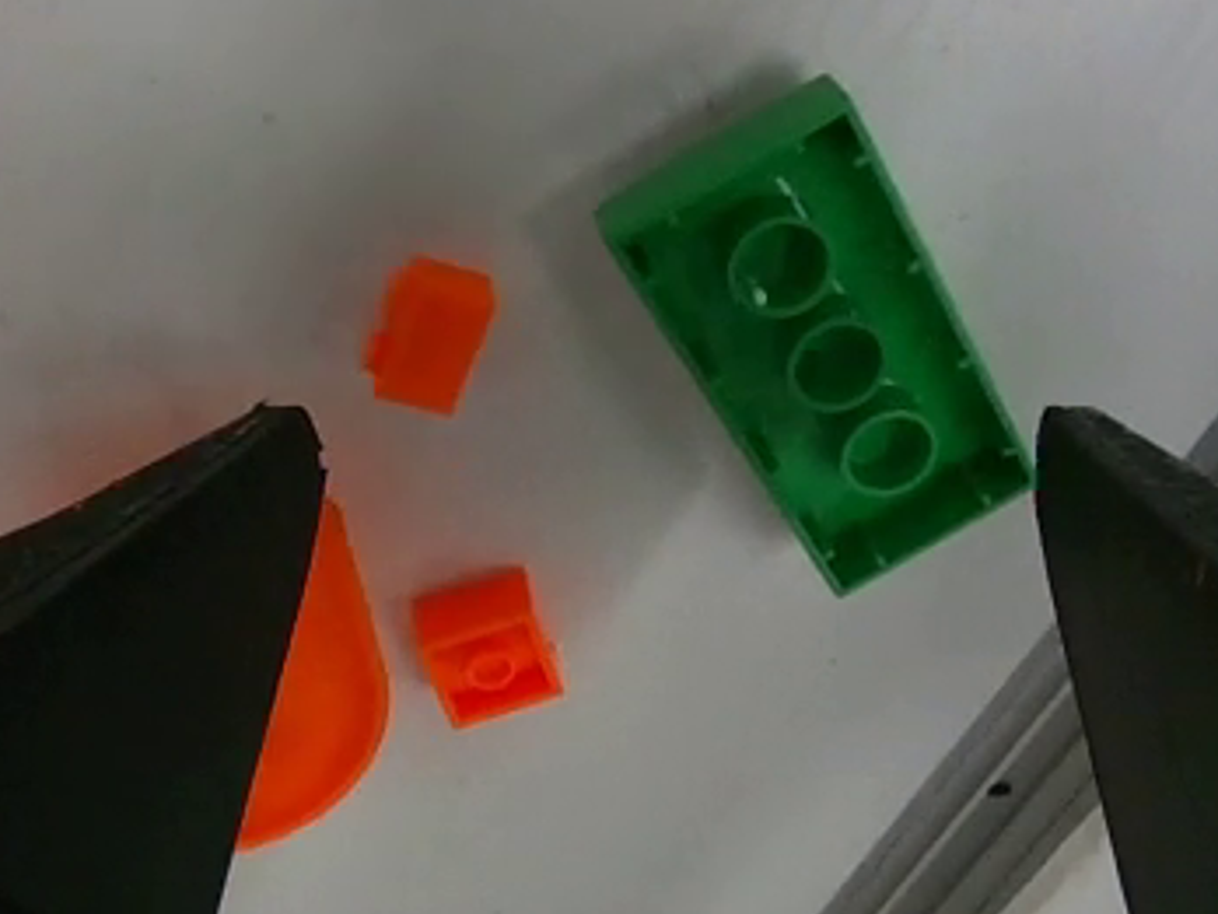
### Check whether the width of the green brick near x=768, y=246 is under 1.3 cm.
No.

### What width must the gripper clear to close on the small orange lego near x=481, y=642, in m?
0.016 m.

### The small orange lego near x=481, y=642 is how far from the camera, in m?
0.182 m.

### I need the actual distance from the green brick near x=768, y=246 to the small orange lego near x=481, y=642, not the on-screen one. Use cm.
6.7 cm.

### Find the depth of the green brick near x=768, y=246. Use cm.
16.2 cm.

